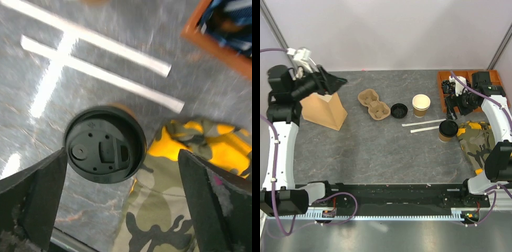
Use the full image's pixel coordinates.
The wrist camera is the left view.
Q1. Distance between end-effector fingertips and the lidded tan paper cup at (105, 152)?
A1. about 60 millimetres

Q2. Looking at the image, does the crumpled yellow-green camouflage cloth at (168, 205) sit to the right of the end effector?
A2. yes

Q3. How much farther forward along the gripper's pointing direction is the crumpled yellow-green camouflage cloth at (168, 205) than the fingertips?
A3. about 26 millimetres

